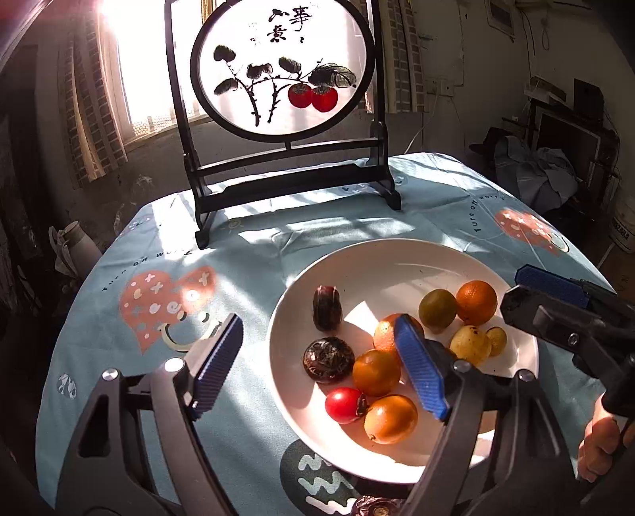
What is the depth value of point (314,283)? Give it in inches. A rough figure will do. About 10 inches from the camera.
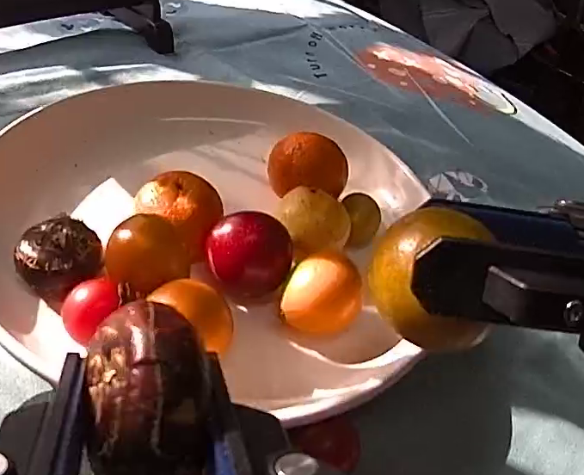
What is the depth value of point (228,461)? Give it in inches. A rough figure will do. About 3 inches from the camera.
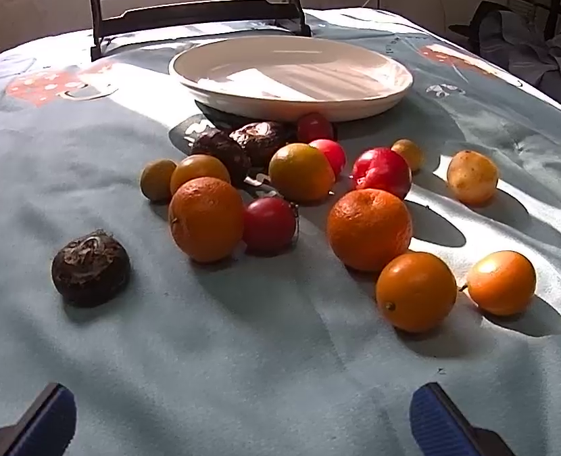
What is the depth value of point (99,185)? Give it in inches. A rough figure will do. About 11 inches from the camera.
